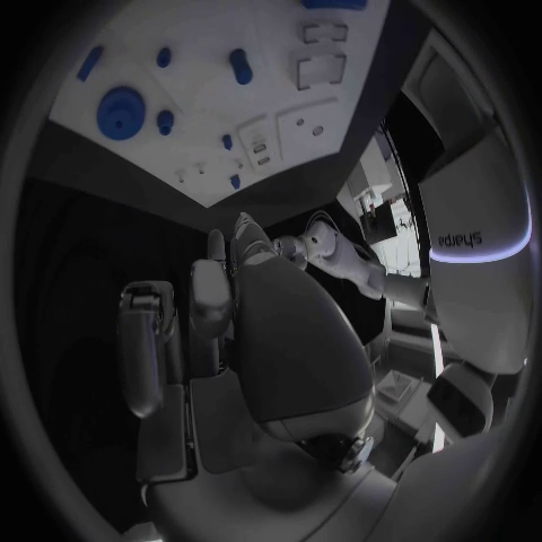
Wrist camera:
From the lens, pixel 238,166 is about 27 cm away.
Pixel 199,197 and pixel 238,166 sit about 12 cm from each other.
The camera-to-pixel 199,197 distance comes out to 33 cm.
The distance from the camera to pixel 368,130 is 26 cm.
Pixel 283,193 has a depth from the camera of 48 cm.
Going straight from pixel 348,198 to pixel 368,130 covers 140 cm.
